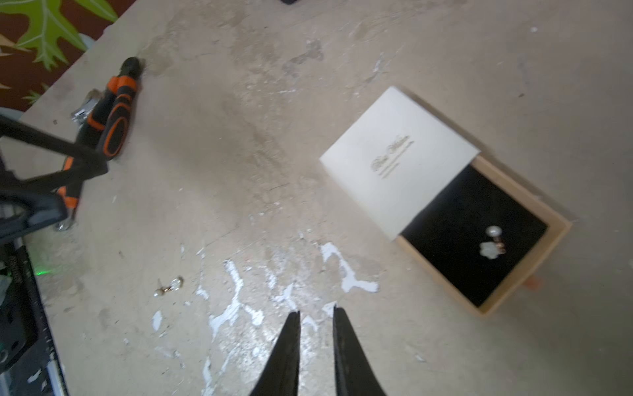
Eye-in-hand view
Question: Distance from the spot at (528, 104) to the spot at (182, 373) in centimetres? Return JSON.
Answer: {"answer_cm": 41.1}

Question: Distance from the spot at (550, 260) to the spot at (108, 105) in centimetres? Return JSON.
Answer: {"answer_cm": 53.3}

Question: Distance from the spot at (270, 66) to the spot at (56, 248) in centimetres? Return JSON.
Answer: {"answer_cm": 36.4}

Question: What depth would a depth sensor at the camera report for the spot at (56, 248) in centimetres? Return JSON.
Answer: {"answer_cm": 29.7}

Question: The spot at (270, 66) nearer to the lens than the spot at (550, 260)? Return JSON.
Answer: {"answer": false}

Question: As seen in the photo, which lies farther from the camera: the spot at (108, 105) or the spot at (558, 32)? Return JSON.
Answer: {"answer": "spot at (108, 105)"}

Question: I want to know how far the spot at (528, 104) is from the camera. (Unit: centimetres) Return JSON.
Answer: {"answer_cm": 20.6}

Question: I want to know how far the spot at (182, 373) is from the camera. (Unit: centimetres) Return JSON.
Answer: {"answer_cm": 22.0}

